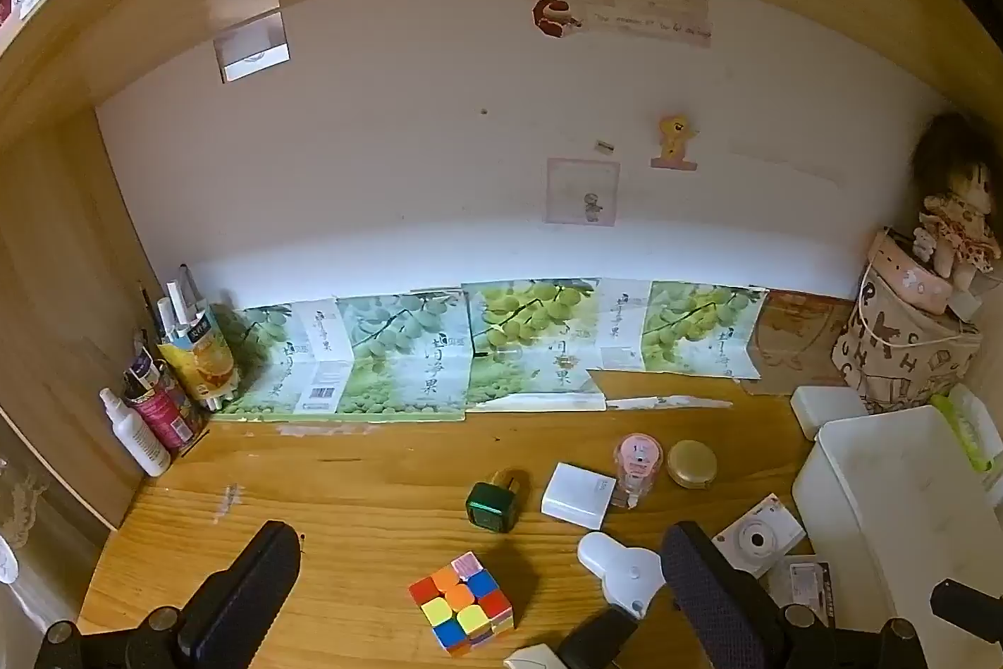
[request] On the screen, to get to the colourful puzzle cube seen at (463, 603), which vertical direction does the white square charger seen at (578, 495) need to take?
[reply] down
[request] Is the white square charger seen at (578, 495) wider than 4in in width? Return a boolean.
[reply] False
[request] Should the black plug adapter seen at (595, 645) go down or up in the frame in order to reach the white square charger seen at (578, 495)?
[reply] up
